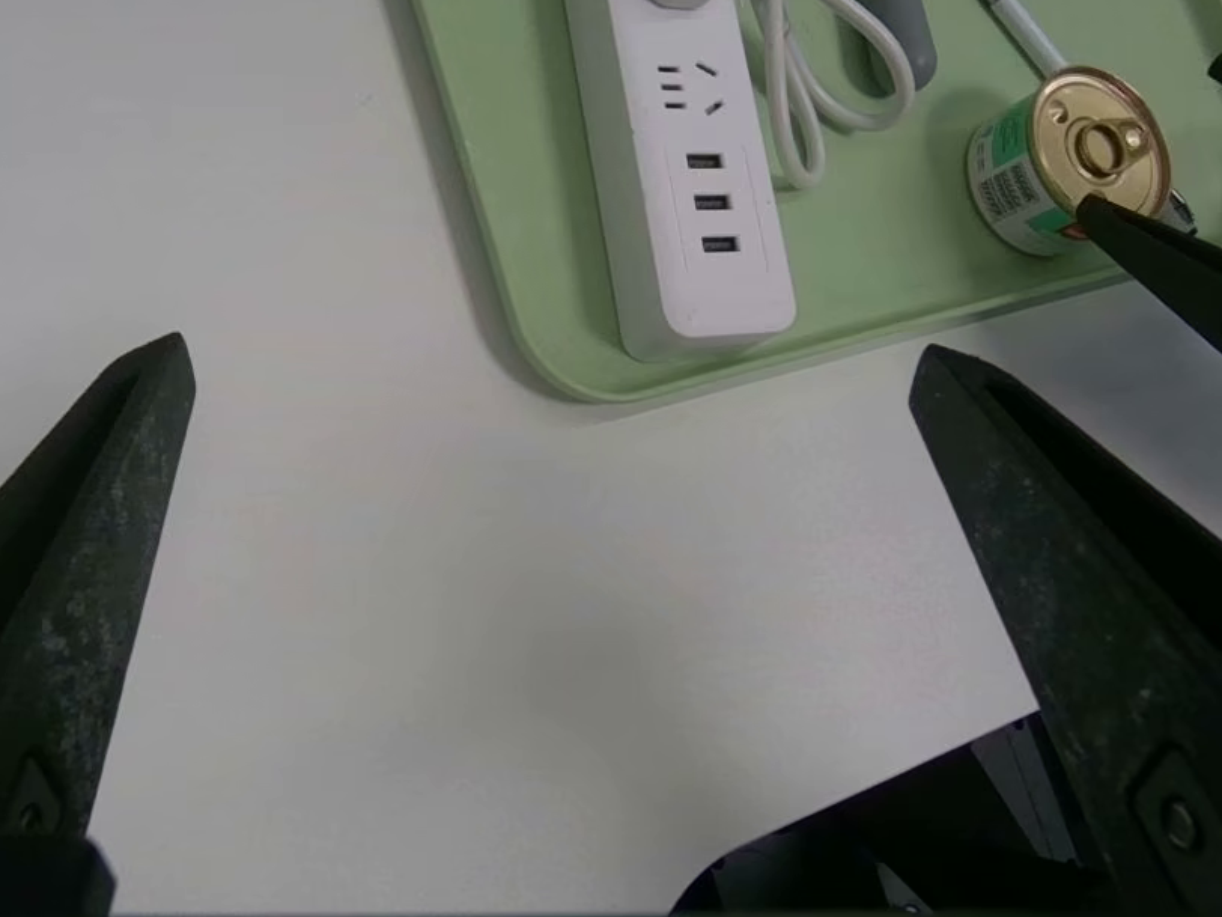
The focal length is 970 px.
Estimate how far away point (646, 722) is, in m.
0.298
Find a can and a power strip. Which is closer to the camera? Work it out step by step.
Can: pixel (1073, 146), depth ≈ 35.4 cm
Power strip: pixel (686, 199), depth ≈ 30.3 cm
Depths: 30.3 < 35.4
Closer to the camera: power strip
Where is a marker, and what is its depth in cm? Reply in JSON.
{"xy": [1034, 41], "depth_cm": 40.0}
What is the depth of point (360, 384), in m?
0.294
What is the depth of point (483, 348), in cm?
30.8
